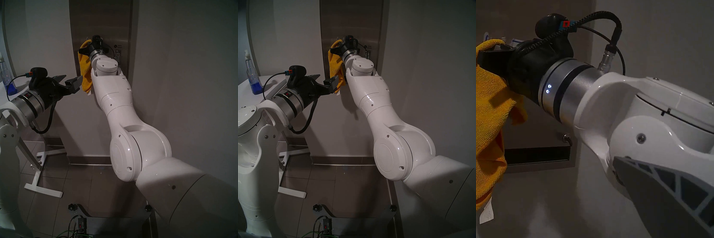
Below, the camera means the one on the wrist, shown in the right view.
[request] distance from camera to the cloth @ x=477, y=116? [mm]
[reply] 263mm.
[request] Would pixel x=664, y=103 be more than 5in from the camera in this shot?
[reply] Yep.
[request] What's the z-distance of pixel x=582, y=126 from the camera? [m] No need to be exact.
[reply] 0.20m.
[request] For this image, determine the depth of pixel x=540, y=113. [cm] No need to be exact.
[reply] 43cm.
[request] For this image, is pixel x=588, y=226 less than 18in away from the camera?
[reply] Nope.
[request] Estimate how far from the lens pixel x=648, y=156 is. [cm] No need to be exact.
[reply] 16cm.
